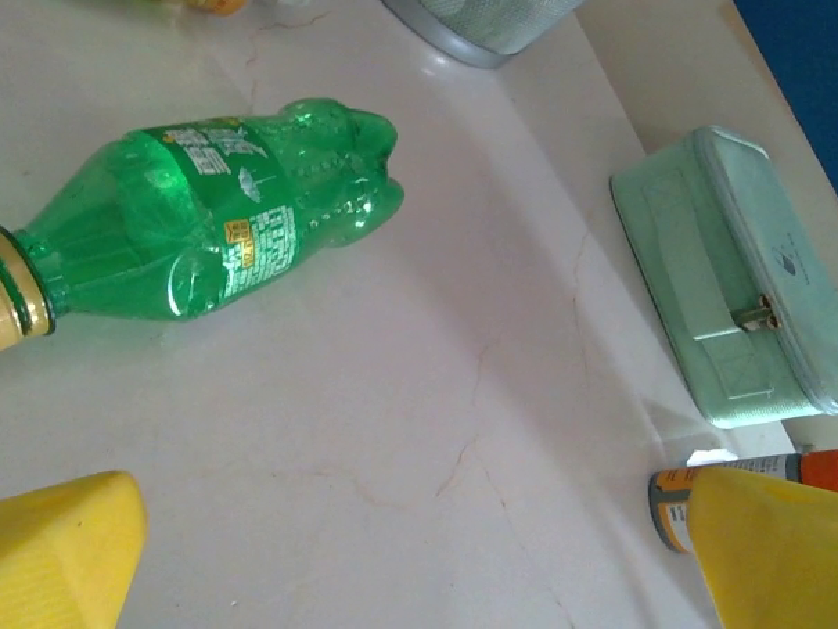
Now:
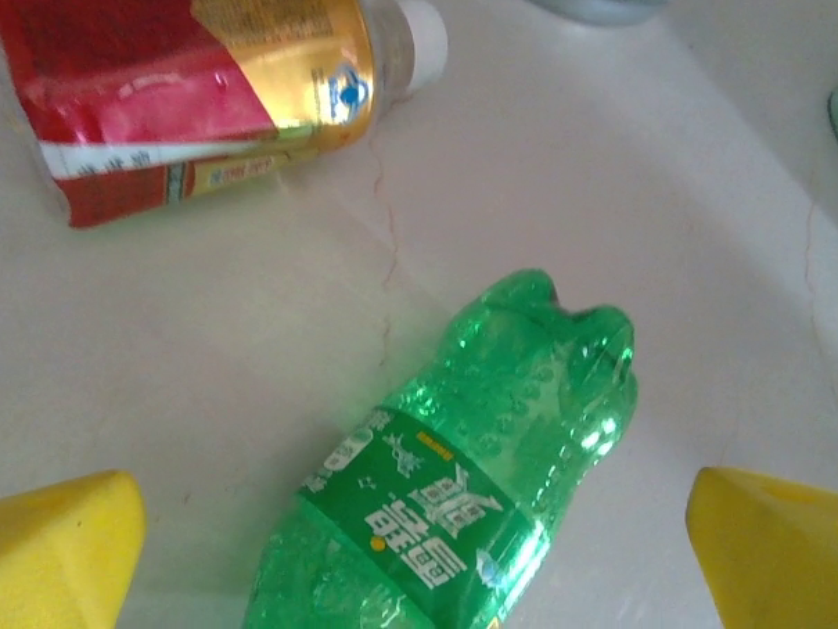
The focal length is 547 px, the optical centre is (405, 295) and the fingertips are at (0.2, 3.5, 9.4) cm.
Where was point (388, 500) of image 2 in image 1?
[185, 128]
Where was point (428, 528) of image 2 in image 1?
[208, 143]
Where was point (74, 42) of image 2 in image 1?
out of view
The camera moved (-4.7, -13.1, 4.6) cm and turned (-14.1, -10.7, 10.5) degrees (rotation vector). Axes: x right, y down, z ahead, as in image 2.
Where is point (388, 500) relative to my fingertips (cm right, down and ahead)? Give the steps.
Same point in image 1: (185, 128)
Lens distortion: small
With the camera's turn undone = (185, 128) rotated by (14.1, 10.7, -10.5) degrees = (241, 20)
Parallax in y = 20 - 500 = -480 px
Pixels from centre = 20 - 295 = -275 px
Depth = (focal length * move down - pixels from centre * move ahead) / parallax = (547 * (-13.1) - (-275) * 4.6) / (-480) = (-7165.7 - (-1265)) / (-480) = -5900.7 / (-480) = 12.3 cm
Right of the camera = (x - centre x) * depth / focal length = (388 - 405) * 12.3 / 547 = -0.4 cm
Down from the camera = (y - centre y) * depth / focal length = (500 - 295) * 12.3 / 547 = 4.6 cm
From the fingertips = (right, down, depth) - fingertips = (-0.4, 4.6, 12.3) - (0.2, 3.5, 9.4) = (-0.6, 1.1, 2.9) cm
Between the fingers? no
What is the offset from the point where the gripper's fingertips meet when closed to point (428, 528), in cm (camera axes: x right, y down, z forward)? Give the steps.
Same point in image 1: (208, 143)
Lens distortion: small
With the camera's turn undone = (208, 143) rotated by (14.1, 10.7, -10.5) degrees = (267, 31)
Parallax in y = 31 - 528 = -497 px
Pixels from centre = 31 - 295 = -264 px
Depth = (focal length * move down - pixels from centre * move ahead) / parallax = (547 * (-13.1) - (-264) * 4.6) / (-497) = (-7165.7 - (-1214.4)) / (-497) = -5951.3 / (-497) = 12.0 cm
Right of the camera = (x - centre x) * depth / focal length = (428 - 405) * 12.0 / 547 = 0.5 cm
Down from the camera = (y - centre y) * depth / focal length = (528 - 295) * 12.0 / 547 = 5.1 cm
From the fingertips = (right, down, depth) - fingertips = (0.5, 5.1, 12.0) - (0.2, 3.5, 9.4) = (0.3, 1.6, 2.6) cm
Between the fingers? no
